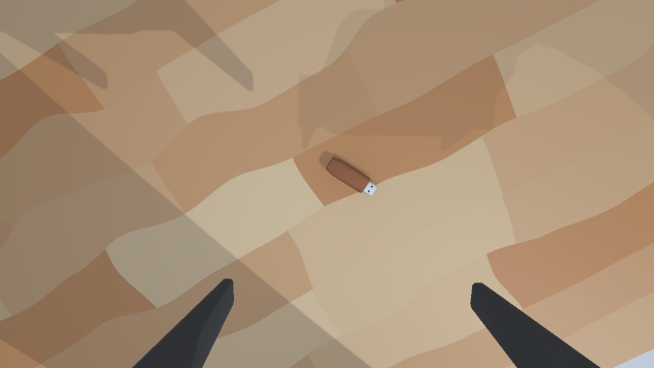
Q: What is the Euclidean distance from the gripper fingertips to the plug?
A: 108 mm
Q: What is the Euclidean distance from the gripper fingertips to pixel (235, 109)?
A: 145 mm
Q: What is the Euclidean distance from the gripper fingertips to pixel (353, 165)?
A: 117 mm
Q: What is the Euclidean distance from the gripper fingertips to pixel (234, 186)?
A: 132 mm
